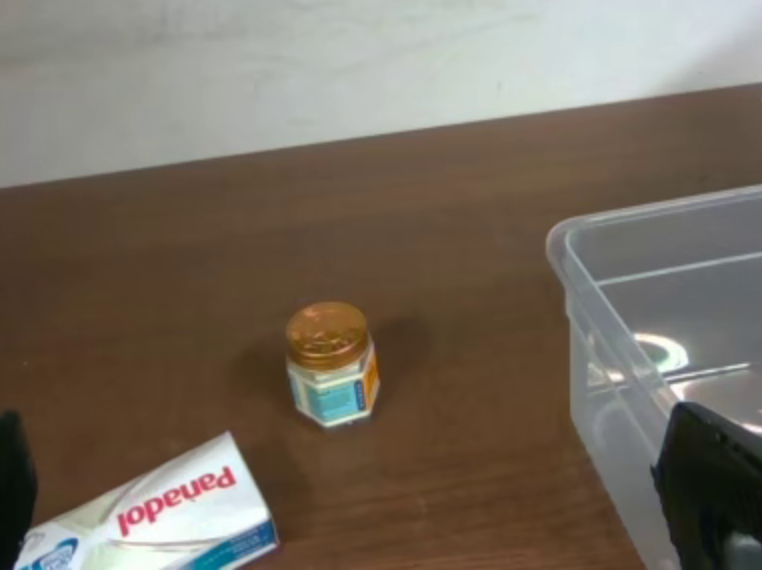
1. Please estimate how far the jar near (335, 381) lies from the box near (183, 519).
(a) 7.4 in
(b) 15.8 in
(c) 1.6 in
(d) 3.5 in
d
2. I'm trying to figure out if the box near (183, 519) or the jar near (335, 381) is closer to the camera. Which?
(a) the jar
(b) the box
b
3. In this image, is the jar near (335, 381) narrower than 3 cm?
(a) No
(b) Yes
a
